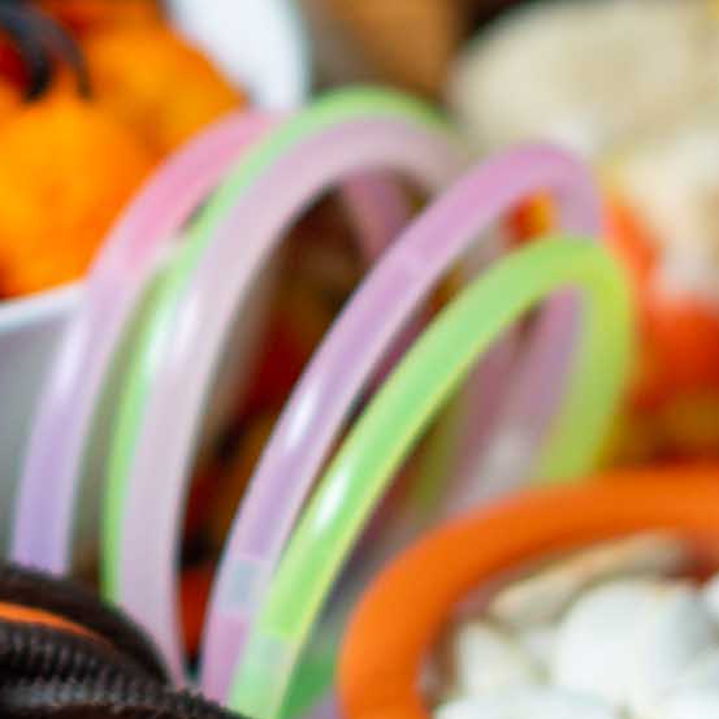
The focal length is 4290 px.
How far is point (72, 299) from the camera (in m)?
0.461
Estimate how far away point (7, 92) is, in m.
0.488
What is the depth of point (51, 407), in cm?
46.1
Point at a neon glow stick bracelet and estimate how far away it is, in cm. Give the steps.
Pixel: (216, 307)
Opposite edges: (103, 583), (359, 89)
Span in the image = sqrt((359 - 103)**2 + (583 - 89)**2) = 556 px
Physical span ~ 5.9 cm
Distance = focal length * physical span / span in the image = 4290 * 5.9 / 556 = 45.5 cm
